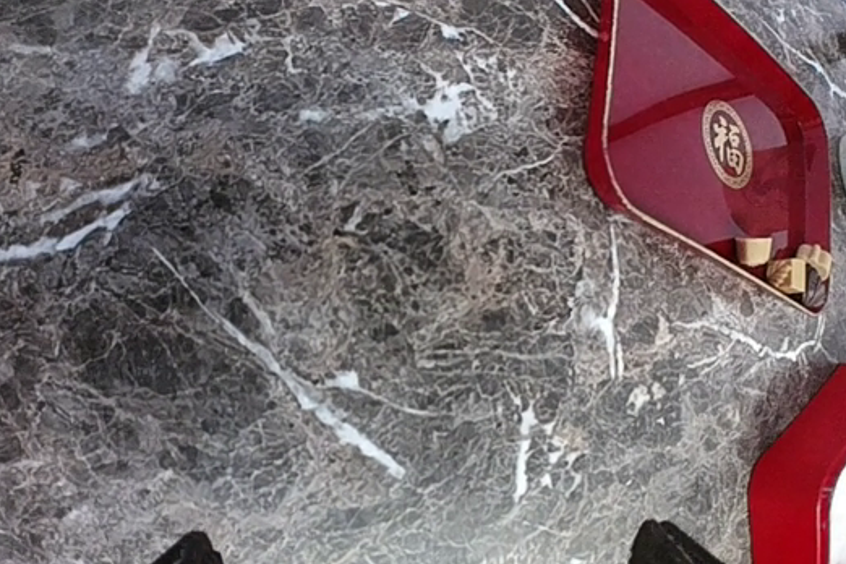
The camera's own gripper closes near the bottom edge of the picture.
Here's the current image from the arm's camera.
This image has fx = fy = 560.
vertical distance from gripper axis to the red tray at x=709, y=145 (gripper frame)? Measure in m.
0.035 up

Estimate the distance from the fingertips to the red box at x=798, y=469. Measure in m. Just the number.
0.293

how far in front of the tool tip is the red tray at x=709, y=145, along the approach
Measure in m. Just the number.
0.229

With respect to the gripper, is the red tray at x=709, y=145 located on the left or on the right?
right

